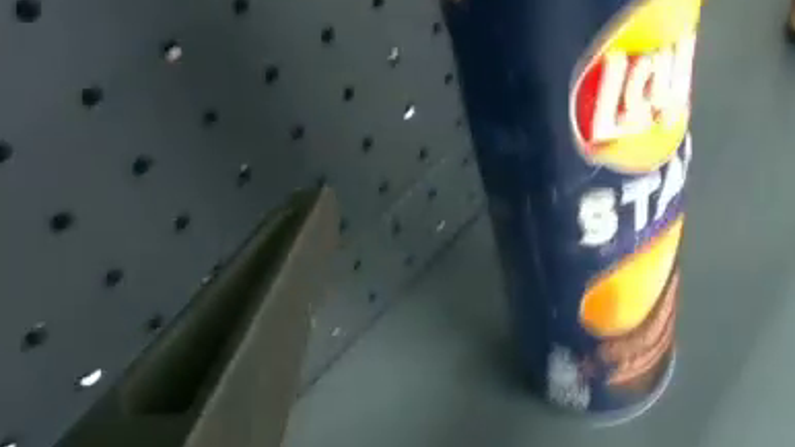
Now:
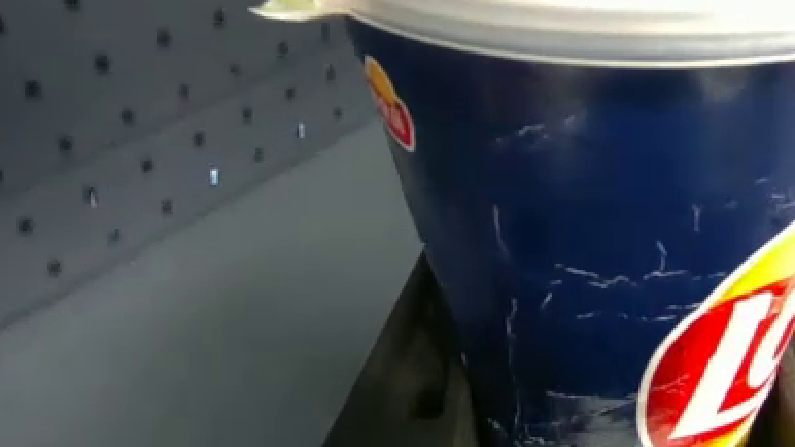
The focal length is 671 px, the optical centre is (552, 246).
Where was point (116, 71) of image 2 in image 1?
[374, 151]
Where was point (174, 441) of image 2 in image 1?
out of view
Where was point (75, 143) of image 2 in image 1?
[346, 226]
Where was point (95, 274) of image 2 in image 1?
[362, 341]
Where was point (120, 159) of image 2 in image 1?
[377, 232]
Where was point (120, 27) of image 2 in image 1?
[377, 110]
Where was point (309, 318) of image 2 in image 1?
hidden
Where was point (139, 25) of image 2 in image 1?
[390, 105]
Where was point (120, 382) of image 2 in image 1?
[429, 446]
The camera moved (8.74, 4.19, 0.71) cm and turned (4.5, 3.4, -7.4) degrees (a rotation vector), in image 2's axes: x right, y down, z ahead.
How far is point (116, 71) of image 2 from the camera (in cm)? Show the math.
In image 1: (374, 151)
Lens distortion: small
Without the rotation = (374, 151) rotated by (-4.5, -3.4, 7.4) degrees = (343, 178)
Parallax in x = 343 - 116 = 227 px
Pixels from centre = 343 - 552 = -209 px
Depth = (focal length × move right - pixels from centre × move ahead) / parallax = (671 × 8.74 - (-209) × 0.71) / 227 = (5864.54 - (-148.39)) / 227 = 6012.93 / 227 = 26.5 cm
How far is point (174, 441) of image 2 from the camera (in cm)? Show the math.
In image 1: out of view, so can't triangulate
Depth ≈ 23.6 cm
